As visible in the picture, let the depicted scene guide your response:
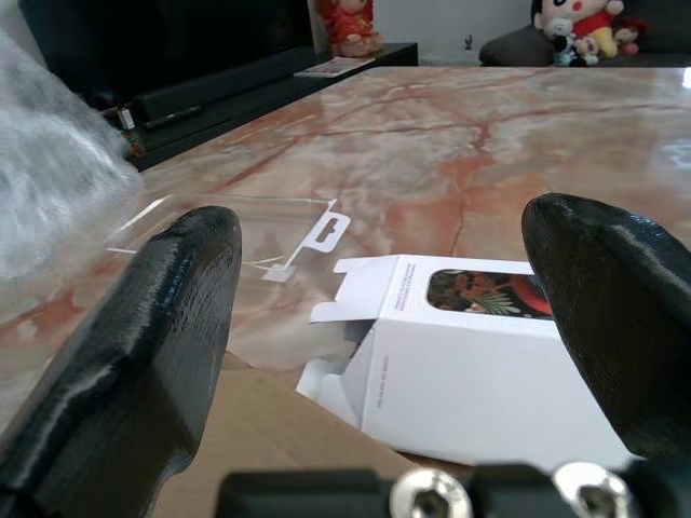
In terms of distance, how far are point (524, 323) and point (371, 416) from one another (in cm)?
8.3

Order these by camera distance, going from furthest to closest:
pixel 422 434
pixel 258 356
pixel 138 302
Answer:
pixel 258 356 > pixel 422 434 > pixel 138 302

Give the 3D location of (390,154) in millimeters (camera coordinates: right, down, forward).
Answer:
(57, -117, 513)

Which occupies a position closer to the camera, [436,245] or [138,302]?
[138,302]

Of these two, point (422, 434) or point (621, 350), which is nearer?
point (621, 350)

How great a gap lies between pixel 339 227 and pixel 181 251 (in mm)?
318

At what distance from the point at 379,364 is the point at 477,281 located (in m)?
0.073

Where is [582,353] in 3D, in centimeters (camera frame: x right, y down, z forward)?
(4.4, 1.8, 8.0)

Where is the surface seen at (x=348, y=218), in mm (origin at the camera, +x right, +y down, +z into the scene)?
(6, -32, 397)

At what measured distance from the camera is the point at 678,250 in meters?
0.065

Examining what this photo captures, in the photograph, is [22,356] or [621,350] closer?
[621,350]

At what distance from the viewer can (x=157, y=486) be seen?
66mm

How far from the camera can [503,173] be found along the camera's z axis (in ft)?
1.430

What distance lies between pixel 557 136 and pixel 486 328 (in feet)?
1.267

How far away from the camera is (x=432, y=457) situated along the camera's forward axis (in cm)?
17.4

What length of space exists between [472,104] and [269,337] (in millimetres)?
531

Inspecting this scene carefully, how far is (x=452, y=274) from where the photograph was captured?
241mm

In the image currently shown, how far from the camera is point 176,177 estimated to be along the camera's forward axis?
533mm

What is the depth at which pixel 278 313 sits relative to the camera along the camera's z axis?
0.968 feet

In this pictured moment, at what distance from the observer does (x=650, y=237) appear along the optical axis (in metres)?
0.068

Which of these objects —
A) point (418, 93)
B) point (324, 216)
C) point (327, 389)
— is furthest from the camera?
point (418, 93)

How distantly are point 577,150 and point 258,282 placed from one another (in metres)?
0.364

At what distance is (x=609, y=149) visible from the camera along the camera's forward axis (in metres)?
0.457
